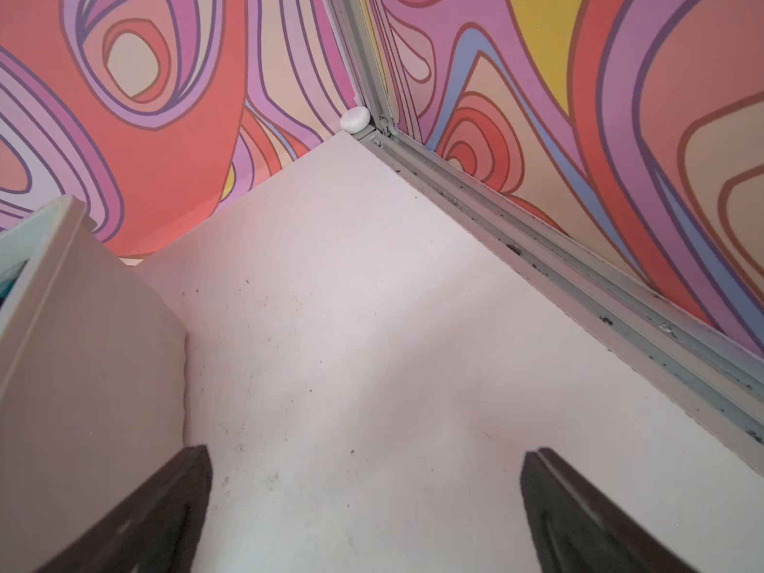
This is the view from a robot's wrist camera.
1. how far in front of the tool tip is the aluminium rail at 627,294, along the approach
[centimeters]
Approximately 15.4 cm
2. Would lining up on the aluminium rail at 627,294 mean heading right?
Yep
